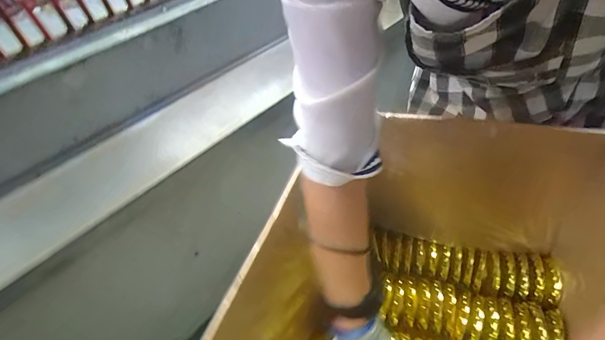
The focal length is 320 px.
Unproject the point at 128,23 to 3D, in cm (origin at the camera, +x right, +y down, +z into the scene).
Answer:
(-44.1, -37.2, 80.3)

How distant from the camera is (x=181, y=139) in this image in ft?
2.39

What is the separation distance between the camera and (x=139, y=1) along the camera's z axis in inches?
33.79

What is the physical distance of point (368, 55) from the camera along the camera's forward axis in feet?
0.95

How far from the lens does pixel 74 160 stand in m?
0.70

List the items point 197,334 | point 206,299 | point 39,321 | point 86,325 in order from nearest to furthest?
point 39,321
point 86,325
point 206,299
point 197,334

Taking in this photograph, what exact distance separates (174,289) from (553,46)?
3.214 feet

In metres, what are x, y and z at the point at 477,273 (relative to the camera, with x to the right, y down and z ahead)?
(0.310, 0.184, 0.561)

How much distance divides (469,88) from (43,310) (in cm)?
91.4

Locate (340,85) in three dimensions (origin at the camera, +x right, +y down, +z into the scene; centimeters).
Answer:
(3.5, -7.8, 29.1)

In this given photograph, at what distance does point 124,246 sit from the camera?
733mm

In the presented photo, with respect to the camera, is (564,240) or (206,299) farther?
(206,299)

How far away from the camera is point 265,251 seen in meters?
0.37

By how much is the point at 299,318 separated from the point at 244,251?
608mm

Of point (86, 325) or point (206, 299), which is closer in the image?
point (86, 325)

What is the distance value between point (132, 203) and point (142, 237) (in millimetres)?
199

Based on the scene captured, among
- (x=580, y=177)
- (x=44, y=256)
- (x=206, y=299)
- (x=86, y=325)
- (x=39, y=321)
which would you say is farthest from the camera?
(x=206, y=299)

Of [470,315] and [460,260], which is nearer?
[470,315]

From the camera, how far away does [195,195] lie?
86.9cm

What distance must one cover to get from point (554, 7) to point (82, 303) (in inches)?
36.06

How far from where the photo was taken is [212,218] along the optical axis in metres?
0.95

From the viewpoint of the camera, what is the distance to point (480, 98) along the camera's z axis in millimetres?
553

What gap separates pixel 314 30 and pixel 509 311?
1.701 feet
